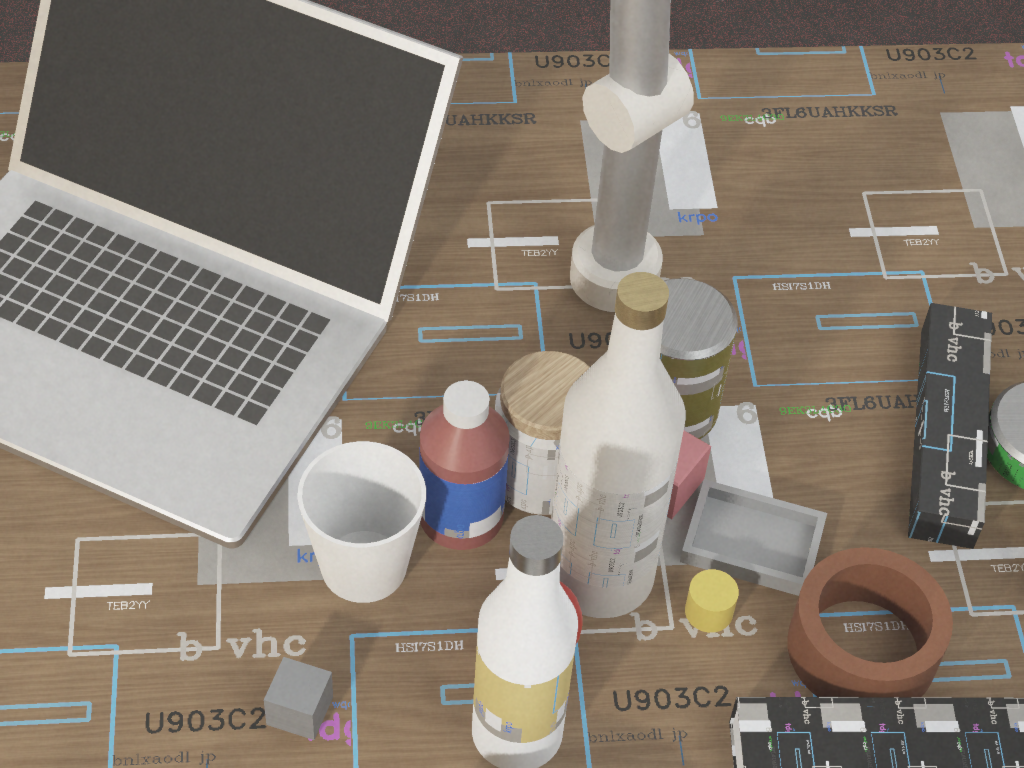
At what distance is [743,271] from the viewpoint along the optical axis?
5.023 feet

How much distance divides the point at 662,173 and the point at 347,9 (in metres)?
1.568

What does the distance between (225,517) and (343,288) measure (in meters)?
0.217

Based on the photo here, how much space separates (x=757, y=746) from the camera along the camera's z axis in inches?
48.73

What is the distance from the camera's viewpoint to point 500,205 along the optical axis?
156.2 cm

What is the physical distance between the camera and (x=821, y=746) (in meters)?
1.240

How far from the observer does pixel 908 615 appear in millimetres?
1330

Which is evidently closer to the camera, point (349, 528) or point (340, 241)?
point (349, 528)

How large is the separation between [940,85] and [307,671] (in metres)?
0.787

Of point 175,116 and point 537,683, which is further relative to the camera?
point 175,116

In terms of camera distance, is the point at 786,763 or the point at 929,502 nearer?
the point at 786,763

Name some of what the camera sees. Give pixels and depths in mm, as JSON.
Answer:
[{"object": "cylinder", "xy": [711, 600], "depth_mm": 1311}, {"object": "bottle", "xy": [464, 468], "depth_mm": 1284}]

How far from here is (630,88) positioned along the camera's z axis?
133.3 cm

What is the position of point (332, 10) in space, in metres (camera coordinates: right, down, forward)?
(-0.131, -0.273, 1.421)

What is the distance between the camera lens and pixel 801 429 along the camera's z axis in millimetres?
1438

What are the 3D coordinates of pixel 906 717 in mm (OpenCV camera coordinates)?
(255, 216, 1255)

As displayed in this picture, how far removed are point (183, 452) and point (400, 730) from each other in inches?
10.46

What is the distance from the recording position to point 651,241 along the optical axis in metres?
1.499
